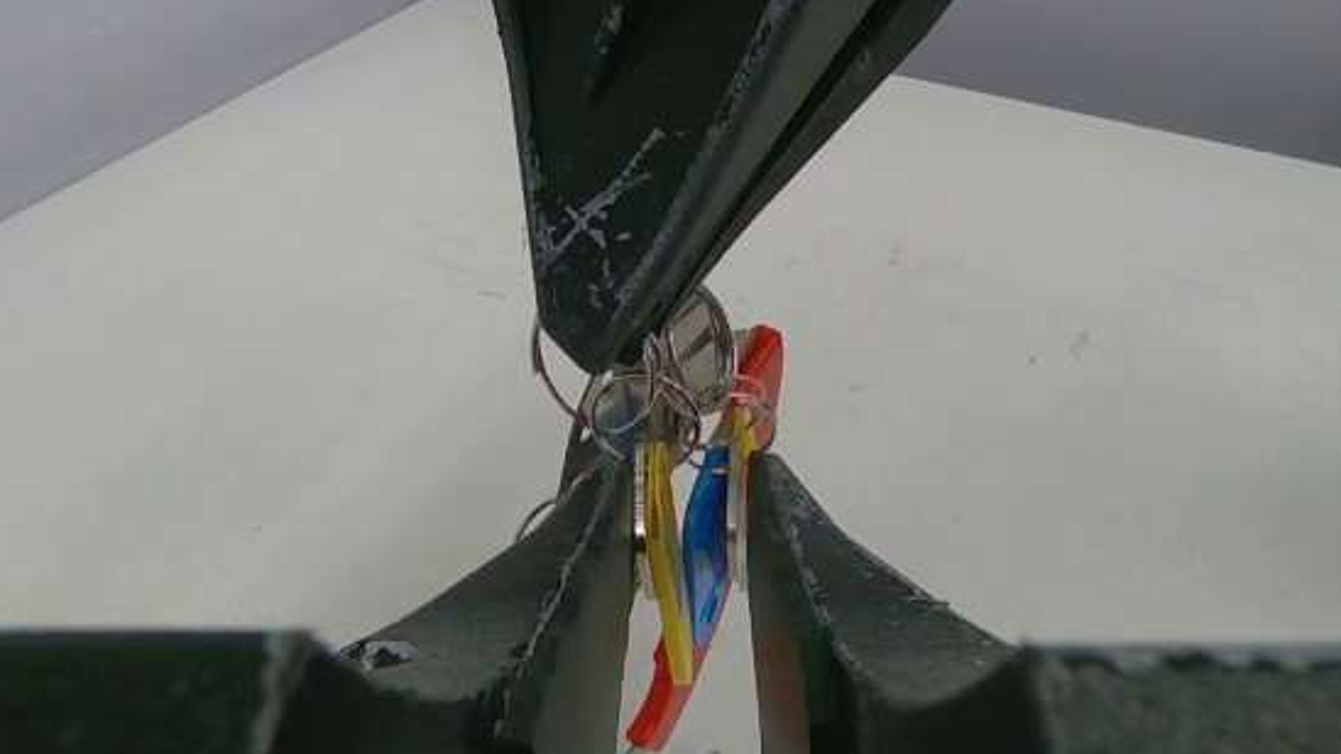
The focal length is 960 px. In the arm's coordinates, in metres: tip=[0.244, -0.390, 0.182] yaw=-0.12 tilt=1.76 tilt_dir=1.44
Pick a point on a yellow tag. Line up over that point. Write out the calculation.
Yellow tag: pixel (661, 544)
Spot straight below the gripper: (694, 473)
Error right in the image ~ -0.004 m
Error up in the image ~ -0.014 m
Image right, in the arm's axes = (cos(yaw), sin(yaw)) = (cos(-0.12), sin(-0.12)) = (0.993, -0.120)
Image up, in the arm's axes = (-sin(yaw), cos(yaw)) = (0.120, 0.993)
Move = error right * image right + error up * image up = -0.004 * (0.993, -0.120) + (-0.014) * (0.120, 0.993) = (-0.006, -0.013) m
New position = tip + move = (0.244, -0.390) + (-0.006, -0.013) = (0.238, -0.403) m
Length of the move = sqrt((-0.006)**2 + (-0.013)**2) = 0.014 m
Lined up to begin with (within 0.02 m)? 0.014 < 0.02, so yes
